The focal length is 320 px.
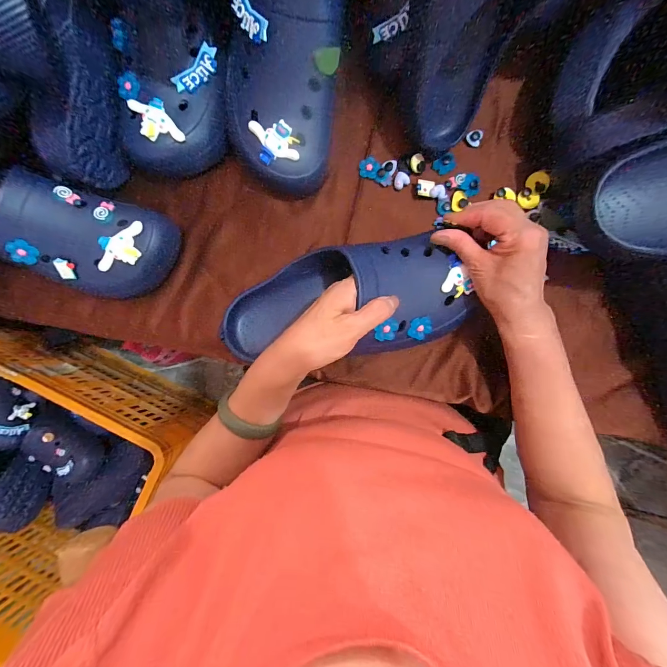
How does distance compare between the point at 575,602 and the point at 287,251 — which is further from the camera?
the point at 287,251

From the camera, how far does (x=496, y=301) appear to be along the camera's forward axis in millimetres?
291

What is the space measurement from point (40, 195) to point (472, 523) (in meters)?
0.491

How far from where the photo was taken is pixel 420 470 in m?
0.250

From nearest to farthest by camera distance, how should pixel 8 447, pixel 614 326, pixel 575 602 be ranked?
pixel 575 602 < pixel 614 326 < pixel 8 447

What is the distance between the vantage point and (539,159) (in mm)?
365

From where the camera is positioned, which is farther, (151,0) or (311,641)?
(151,0)

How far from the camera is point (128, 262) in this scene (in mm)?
337

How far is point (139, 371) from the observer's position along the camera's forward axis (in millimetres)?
950

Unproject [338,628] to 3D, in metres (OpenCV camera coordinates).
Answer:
(0.003, 0.151, 0.165)

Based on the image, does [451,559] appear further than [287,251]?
No

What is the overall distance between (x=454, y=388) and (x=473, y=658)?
0.235 m

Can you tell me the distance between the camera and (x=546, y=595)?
184 mm

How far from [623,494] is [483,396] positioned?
1093 millimetres

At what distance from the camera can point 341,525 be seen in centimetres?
20.5

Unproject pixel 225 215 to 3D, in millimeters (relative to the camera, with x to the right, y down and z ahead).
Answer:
(-133, -146, 396)

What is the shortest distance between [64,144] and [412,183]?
0.375m

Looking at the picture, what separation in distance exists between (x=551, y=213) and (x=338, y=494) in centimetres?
38.4

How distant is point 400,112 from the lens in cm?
37.2

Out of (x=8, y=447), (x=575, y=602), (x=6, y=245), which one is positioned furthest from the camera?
(x=8, y=447)

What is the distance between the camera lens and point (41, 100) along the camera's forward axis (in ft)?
1.027

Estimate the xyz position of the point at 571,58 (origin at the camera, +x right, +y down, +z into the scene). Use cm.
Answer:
(24.5, -28.4, 33.1)

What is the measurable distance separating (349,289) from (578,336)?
303 millimetres
